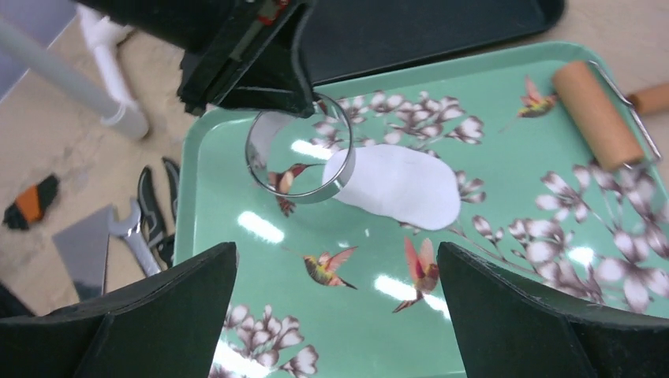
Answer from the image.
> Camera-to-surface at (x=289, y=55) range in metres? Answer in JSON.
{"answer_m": 0.198}
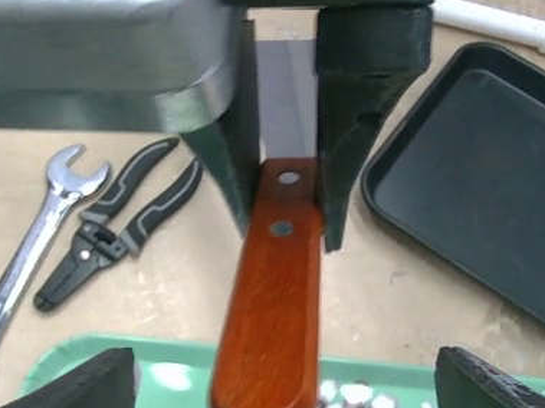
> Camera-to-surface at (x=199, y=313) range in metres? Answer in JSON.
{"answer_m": 0.455}
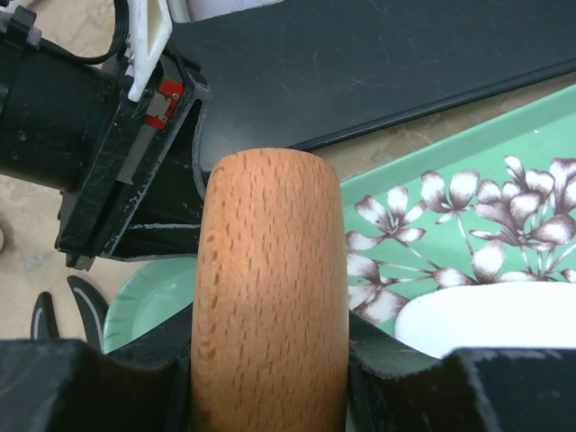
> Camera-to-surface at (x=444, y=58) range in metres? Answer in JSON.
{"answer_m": 0.272}
